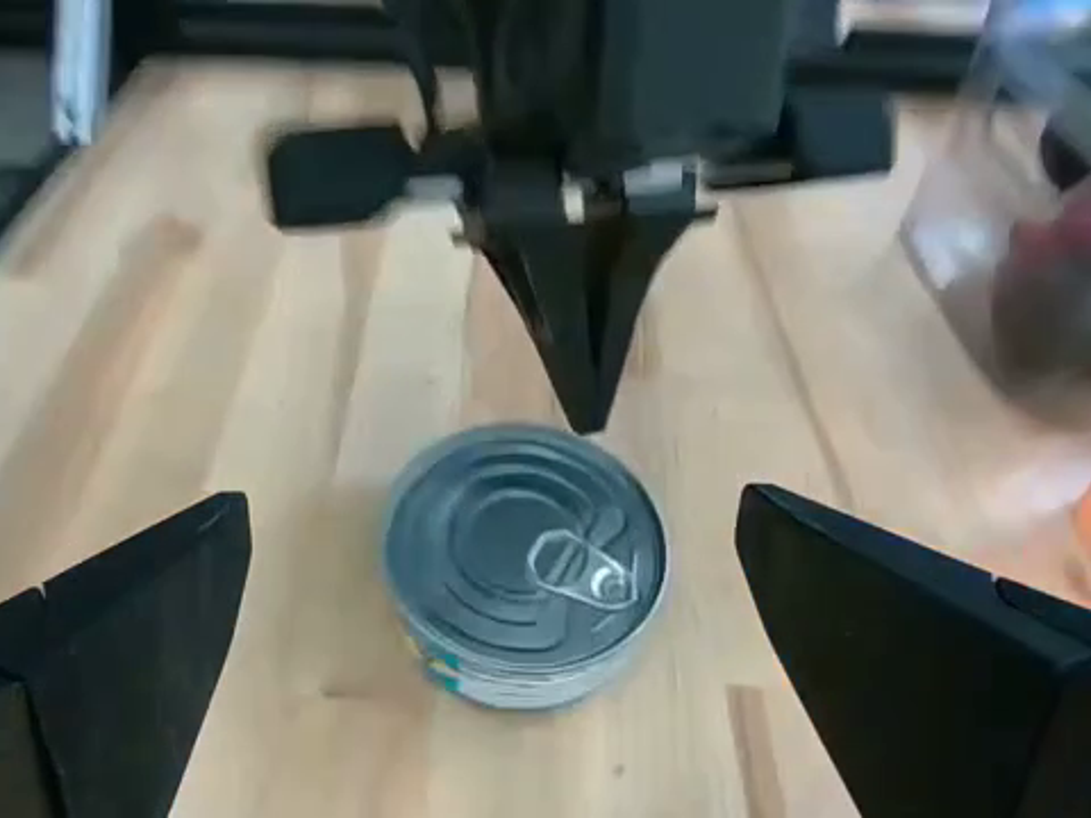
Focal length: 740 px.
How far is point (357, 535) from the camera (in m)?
0.26
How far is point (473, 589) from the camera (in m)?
0.21
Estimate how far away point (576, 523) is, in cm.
22.1
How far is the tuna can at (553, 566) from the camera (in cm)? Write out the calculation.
True size ≈ 8.1 cm
Opposite edges: (385, 566), (667, 566)
Size in pixels = 667 − 385 = 282 px
Distance from the camera = focal length × true size ÷ size in pixels = 740 × 8.1 ÷ 282 = 21.3 cm
